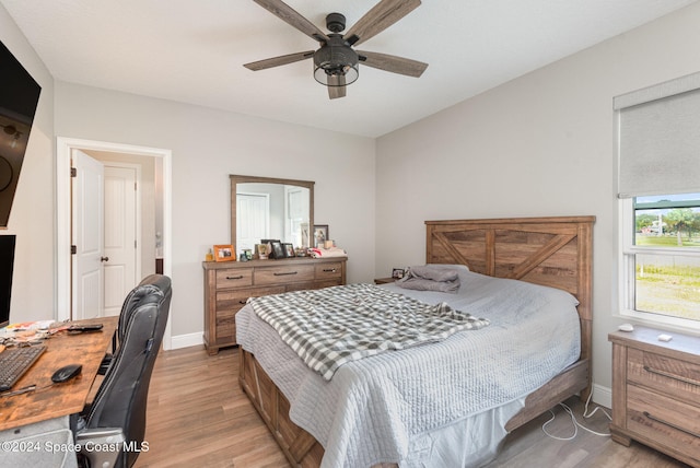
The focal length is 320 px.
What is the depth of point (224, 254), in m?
3.56
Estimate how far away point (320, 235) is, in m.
4.35
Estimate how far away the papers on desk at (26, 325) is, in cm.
175.6
